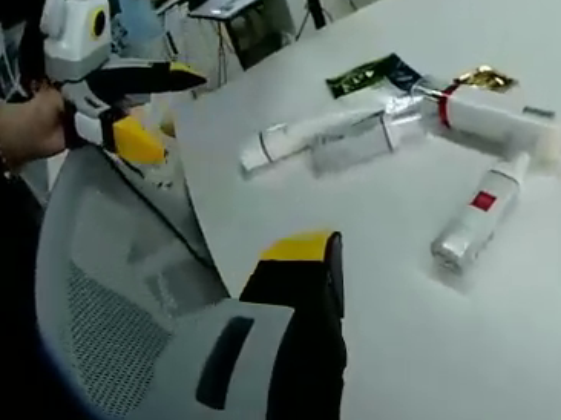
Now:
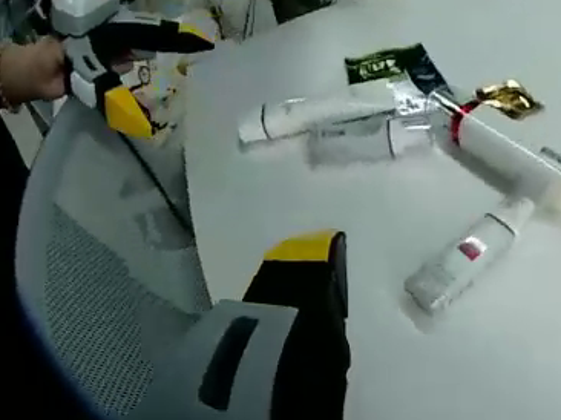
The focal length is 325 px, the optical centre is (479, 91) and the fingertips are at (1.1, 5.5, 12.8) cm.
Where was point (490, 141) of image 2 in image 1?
[476, 113]
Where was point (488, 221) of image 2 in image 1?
[492, 177]
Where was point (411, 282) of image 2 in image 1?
[437, 245]
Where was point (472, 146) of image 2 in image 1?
[461, 123]
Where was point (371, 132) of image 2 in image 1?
[368, 130]
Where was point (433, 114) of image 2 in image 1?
[419, 105]
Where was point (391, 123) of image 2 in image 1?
[384, 120]
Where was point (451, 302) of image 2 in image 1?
[477, 255]
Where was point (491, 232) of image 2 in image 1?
[497, 185]
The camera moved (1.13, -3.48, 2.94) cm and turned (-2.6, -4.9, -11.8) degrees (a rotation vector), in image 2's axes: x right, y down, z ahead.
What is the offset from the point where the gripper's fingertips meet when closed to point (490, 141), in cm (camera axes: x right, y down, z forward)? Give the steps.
Match in image 1: (476, 113)
Lens distortion: small
Corrected for the turn = (476, 113) rotated by (2.6, 4.9, 11.8) degrees = (501, 100)
Shift in y = 100 − 141 = -41 px
Pixels from centre = 100 − 91 = 9 px
Depth = (focal length × move down − pixels from centre × move ahead) ÷ shift = (325 × (-3.48) − 9 × 2.94) ÷ (-41) = (-1131 − 26.46) ÷ (-41) = -1157.46 ÷ (-41) = 28.2 cm
Right of the camera = (x − centre x) × depth ÷ focal length = (490 − 479) × 28.2 ÷ 325 = 1.0 cm
Down from the camera = (y − centre y) × depth ÷ focal length = (141 − 91) × 28.2 ÷ 325 = 4.3 cm
From the fingertips = (right, down, depth) − fingertips = (1.0, 4.3, 28.2) − (1.1, 5.5, 12.8) = (-0.1, -1.2, 15.4) cm
Between the fingers? no
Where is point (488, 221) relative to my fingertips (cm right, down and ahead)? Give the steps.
Match in image 1: (492, 177)
Lens distortion: too large to triangulate
Estimated depth ≈ 22.3 cm
Right of the camera ≈ 0.6 cm
Down from the camera ≈ 9.5 cm
From the fingertips = (right, down, depth) − fingertips = (0.6, 9.5, 22.3) − (1.1, 5.5, 12.8) = (-0.5, 4.0, 9.5) cm
Between the fingers? no
